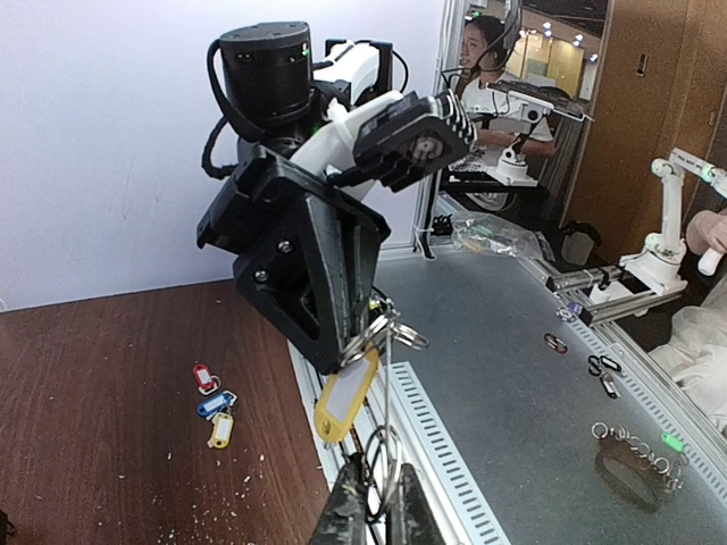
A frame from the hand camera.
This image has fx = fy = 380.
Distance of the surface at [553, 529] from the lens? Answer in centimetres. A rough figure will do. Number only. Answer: 34
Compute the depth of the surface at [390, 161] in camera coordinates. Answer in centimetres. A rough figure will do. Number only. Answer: 17
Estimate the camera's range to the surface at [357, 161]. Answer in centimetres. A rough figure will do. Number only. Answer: 17
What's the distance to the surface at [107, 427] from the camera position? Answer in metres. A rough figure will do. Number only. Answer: 0.40
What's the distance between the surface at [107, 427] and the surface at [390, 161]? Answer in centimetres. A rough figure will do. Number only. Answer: 49
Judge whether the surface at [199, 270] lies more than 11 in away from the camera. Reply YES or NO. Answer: YES
